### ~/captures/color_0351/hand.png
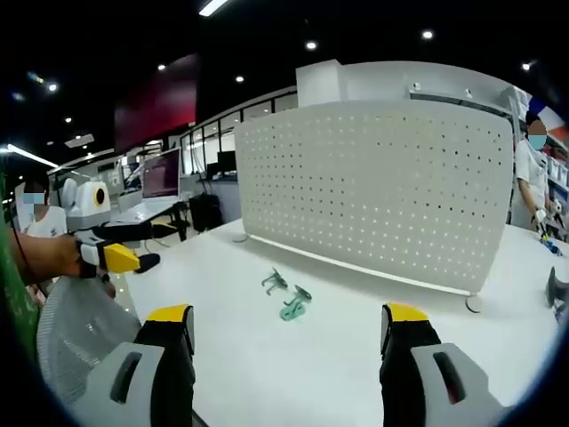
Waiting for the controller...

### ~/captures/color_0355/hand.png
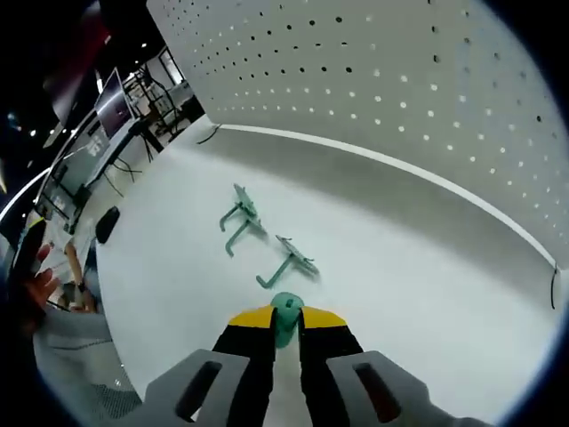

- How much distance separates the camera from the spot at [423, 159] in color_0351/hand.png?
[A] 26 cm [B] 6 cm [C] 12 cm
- [A]
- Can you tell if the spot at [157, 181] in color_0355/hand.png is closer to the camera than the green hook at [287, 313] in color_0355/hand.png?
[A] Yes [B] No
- [B]
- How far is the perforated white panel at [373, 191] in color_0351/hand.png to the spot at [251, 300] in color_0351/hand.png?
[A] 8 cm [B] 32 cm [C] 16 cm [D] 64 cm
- [B]
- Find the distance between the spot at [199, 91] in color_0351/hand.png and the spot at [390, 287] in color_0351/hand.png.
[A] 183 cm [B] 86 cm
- [B]
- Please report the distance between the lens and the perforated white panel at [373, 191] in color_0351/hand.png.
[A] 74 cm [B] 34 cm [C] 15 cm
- [B]
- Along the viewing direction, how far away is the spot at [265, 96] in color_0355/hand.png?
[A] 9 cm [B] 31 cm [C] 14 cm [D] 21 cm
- [D]
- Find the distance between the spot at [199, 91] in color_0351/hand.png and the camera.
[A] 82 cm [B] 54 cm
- [B]
